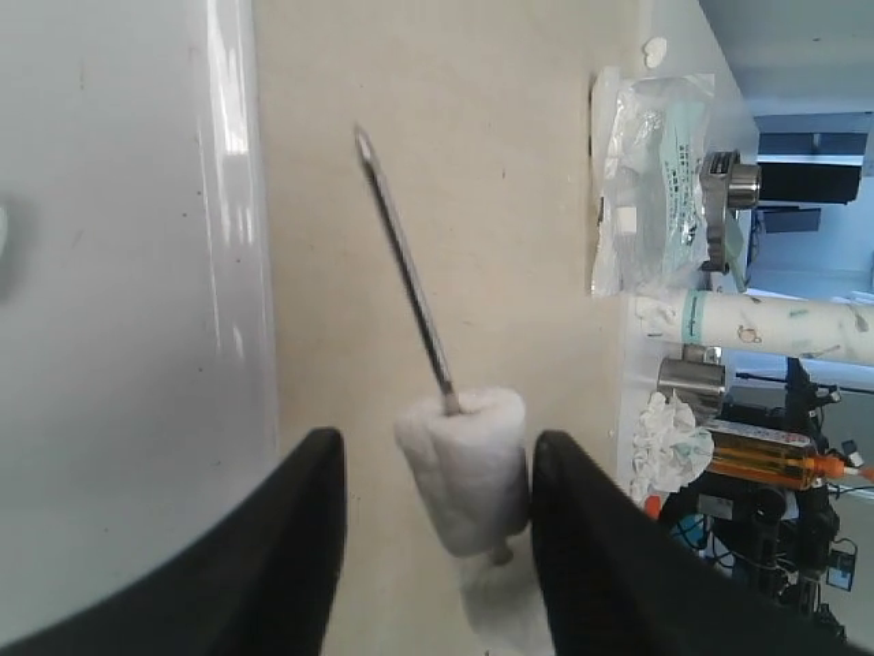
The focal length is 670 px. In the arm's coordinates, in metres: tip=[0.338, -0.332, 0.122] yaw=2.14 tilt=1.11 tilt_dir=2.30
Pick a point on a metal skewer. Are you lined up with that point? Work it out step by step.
Metal skewer: pixel (372, 167)
Spot straight below the gripper: (444, 476)
Error right in the image: about 0.165 m, ignoring height (the point only appears left of the landing spot because of the viewpoint)
Error up in the image: about 0.049 m
Image right, in the arm's axes = (cos(yaw), sin(yaw)) = (cos(2.14), sin(2.14)) = (-0.539, 0.842)
Image up, in the arm's axes = (-sin(yaw), cos(yaw)) = (-0.842, -0.539)
Move = error right * image right + error up * image up = 0.165 * (-0.539, 0.842) + 0.049 * (-0.842, -0.539) = (-0.130, 0.113) m
New position = tip + move = (0.338, -0.332) + (-0.130, 0.113) = (0.208, -0.219) m
Distance to move = sqrt((-0.130)^2 + 0.113^2) = 0.172 m
Lined up (within 0.02 m)? 0.172 >= 0.02, so no
